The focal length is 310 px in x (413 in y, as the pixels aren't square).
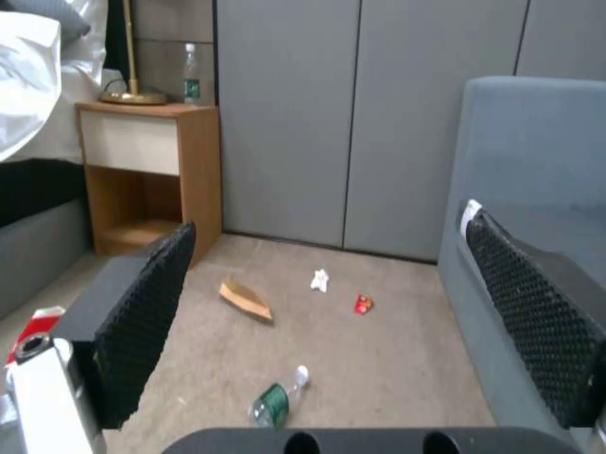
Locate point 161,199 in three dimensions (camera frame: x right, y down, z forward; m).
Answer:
(-0.658, -0.095, 1.426)

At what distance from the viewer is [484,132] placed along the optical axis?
0.979 metres

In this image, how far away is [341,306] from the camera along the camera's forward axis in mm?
1007

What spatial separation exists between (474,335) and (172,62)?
4.318ft

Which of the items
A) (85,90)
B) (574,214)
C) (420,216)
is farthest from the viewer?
(420,216)

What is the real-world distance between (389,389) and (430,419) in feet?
0.319

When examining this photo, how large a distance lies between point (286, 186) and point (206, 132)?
36.8 cm

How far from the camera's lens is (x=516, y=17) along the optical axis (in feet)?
3.306

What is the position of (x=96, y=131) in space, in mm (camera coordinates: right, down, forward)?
(-709, -246, 1049)

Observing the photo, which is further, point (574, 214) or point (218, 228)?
point (218, 228)

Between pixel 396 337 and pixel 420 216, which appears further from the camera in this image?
pixel 420 216

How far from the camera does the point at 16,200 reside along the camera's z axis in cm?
88.0

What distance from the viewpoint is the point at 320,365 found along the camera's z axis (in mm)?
785

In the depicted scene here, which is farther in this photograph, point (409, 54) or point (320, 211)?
point (320, 211)

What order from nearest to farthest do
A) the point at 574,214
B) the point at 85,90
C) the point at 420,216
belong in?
1. the point at 574,214
2. the point at 85,90
3. the point at 420,216

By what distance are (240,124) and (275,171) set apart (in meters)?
0.208

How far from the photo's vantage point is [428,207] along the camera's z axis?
124.6 centimetres

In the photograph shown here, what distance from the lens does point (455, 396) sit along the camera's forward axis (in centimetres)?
72.6

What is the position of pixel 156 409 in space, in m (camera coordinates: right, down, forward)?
(-0.309, 0.290, 0.646)

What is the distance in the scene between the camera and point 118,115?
1.019 meters

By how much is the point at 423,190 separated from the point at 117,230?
1238 millimetres

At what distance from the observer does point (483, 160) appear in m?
0.989

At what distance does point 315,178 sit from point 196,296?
599mm
